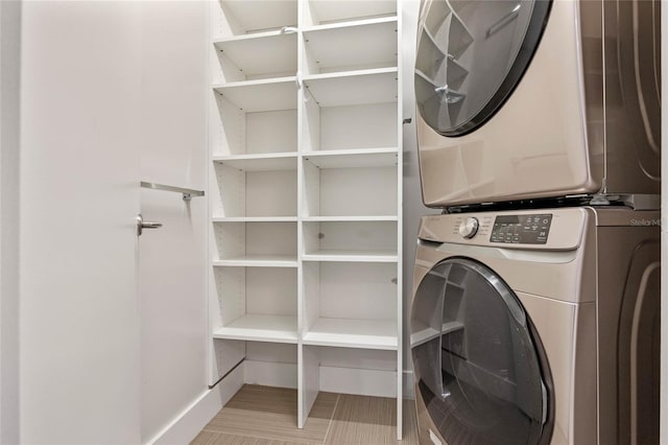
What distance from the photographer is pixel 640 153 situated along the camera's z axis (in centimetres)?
57

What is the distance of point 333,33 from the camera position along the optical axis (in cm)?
136

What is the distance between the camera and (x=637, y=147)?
57 centimetres

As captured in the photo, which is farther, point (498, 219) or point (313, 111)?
point (313, 111)

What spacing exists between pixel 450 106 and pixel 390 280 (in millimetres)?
1039

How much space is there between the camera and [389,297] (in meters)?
1.69

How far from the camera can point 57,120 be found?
584 millimetres

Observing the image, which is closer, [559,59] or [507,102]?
[559,59]

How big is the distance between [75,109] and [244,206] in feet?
3.95

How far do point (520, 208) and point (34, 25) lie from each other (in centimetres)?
99

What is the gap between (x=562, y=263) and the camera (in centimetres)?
54

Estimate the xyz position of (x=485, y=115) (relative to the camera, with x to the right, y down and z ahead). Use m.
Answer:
(0.34, -0.24, 0.73)

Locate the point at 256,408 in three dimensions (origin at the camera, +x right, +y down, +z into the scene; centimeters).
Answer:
(-37, 90, 154)

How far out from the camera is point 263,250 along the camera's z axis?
1.80m

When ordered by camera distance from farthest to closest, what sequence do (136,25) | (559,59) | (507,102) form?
1. (136,25)
2. (507,102)
3. (559,59)

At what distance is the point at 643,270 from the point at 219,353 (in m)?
1.58

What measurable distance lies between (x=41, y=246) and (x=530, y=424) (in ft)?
3.06

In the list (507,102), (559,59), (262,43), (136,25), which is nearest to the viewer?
(559,59)

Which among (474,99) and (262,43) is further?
(262,43)

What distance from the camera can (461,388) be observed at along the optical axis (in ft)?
2.55

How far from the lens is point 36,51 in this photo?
21.4 inches

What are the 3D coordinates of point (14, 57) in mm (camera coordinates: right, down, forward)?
(-514, -264, 513)

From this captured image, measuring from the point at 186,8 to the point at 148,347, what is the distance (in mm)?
1337
